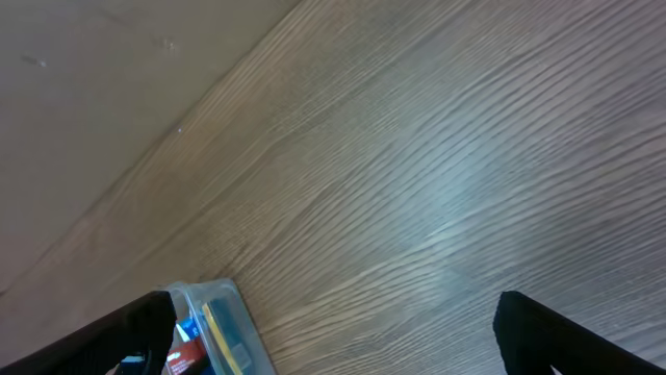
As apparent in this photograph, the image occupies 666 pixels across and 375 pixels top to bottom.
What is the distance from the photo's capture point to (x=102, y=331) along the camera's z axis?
0.07m

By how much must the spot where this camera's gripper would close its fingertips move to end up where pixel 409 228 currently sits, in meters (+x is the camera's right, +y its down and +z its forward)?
(0.097, 0.017, 0.317)

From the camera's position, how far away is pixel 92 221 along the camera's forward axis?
69.5cm

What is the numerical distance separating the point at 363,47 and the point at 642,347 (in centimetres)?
43.6

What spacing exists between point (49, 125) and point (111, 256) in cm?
28.9

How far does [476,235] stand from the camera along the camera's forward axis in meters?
0.38

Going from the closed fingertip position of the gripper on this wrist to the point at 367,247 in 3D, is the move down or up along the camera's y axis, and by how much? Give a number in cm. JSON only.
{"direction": "down", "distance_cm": 4.4}

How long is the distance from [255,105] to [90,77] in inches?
8.72

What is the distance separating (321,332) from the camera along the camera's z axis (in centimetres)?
45.9

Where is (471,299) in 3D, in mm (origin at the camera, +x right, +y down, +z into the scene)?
(160, 127, 378)

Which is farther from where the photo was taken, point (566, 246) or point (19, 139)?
point (19, 139)

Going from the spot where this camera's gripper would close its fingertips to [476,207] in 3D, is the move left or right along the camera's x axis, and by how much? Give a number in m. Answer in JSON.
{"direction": "right", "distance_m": 0.165}

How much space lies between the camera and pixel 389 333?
0.42 m

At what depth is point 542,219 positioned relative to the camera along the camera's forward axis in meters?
0.35

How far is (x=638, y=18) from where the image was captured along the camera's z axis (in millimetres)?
323

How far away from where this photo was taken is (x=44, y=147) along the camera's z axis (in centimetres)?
51.8

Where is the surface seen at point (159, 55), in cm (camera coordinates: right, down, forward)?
(-23.9, -18.3, 47.0)

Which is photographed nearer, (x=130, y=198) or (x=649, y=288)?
(x=649, y=288)

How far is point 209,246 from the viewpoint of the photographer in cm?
55.1

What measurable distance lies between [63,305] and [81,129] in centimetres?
45.1

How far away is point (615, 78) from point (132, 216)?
74.4 cm

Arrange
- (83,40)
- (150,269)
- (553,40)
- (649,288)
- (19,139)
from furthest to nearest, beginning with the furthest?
1. (150,269)
2. (19,139)
3. (83,40)
4. (553,40)
5. (649,288)

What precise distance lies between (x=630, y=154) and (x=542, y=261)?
5.16 inches

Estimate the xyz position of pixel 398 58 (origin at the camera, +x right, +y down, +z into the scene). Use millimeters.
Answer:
(86, -160, 425)

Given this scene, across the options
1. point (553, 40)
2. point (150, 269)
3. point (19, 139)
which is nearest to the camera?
point (553, 40)

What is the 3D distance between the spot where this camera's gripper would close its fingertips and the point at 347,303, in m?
0.37
